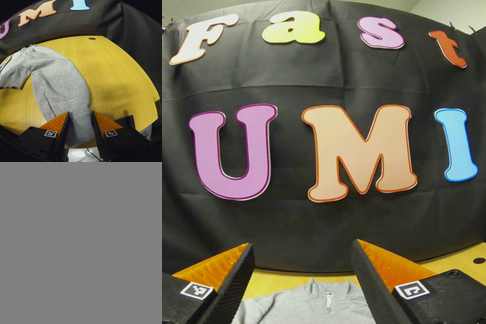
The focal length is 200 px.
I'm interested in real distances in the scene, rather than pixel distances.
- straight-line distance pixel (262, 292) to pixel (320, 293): 170 mm.
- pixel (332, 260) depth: 524 mm.
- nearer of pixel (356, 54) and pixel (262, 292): Pixel (262, 292).
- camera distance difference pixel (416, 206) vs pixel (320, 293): 123 mm.
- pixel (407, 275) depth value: 85 mm.
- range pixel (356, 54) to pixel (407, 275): 682 mm.
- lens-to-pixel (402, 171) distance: 535 mm.
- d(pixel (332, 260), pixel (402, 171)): 372 mm.
